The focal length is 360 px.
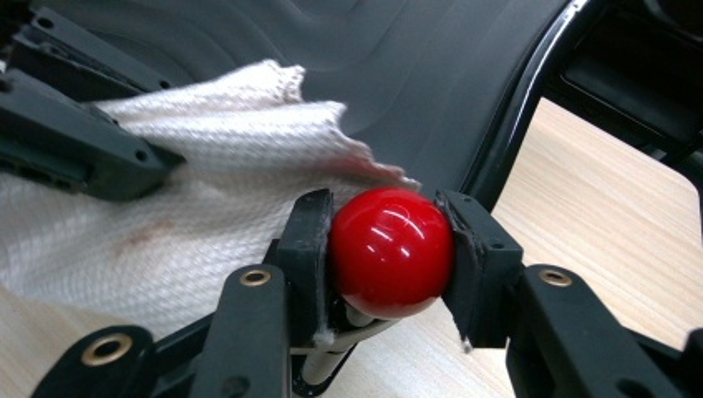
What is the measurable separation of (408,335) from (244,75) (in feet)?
0.602

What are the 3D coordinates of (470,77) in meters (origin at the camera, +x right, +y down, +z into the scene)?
(0.046, -0.047, 0.139)

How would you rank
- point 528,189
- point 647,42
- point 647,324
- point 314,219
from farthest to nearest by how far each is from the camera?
point 647,42
point 528,189
point 647,324
point 314,219

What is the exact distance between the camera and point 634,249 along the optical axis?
0.319 metres

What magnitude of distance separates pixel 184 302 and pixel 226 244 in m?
0.018

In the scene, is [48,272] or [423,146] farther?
[423,146]

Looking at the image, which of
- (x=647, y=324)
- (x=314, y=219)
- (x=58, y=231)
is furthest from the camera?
(x=647, y=324)

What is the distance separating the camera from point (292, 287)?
69mm

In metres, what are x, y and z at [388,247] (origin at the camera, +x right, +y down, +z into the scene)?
(0.008, 0.010, 0.077)

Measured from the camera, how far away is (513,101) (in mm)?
128

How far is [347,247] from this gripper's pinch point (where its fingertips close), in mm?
35

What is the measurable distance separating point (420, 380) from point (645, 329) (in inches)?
7.51

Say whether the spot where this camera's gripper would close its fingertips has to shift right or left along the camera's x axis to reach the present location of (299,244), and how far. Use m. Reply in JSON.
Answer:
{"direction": "left", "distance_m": 0.019}

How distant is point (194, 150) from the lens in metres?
0.089

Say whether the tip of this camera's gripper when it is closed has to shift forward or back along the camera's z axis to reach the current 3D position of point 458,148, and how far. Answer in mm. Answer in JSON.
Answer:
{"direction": "forward", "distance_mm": 21}

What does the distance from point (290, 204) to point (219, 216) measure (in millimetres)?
20

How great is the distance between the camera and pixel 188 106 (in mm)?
91

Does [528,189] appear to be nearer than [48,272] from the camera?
No

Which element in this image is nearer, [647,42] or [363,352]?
[363,352]

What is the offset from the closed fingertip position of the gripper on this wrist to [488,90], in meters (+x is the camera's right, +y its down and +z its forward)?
(0.043, -0.047, 0.023)

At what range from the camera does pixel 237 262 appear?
96 millimetres

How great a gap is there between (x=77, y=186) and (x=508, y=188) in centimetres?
32.3

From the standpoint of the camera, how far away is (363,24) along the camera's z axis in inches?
6.14

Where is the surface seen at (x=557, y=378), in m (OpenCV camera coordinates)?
(0.030, 0.026, 0.051)

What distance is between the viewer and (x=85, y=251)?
9.9 cm

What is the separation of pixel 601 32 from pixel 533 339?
132.8cm

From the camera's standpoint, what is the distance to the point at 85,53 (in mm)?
92
